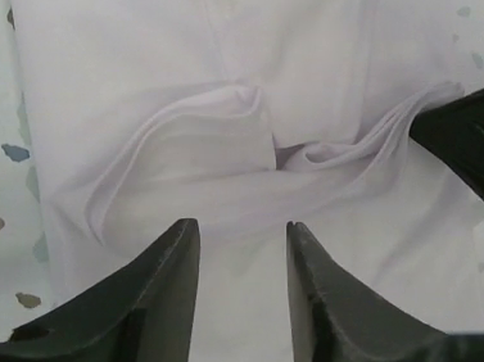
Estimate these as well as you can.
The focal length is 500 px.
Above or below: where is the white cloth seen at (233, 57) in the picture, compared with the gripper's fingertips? above
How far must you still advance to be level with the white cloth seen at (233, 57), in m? 0.116
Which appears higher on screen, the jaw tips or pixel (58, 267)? the jaw tips
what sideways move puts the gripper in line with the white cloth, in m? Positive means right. -0.009
